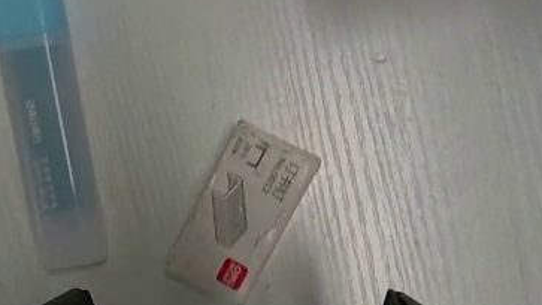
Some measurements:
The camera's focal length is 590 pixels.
Side to side, the width of the small white block is about 0.030 metres.
At its longest, the small white block measures roughly 0.055 metres.
The small white block is at a depth of 0.191 metres.
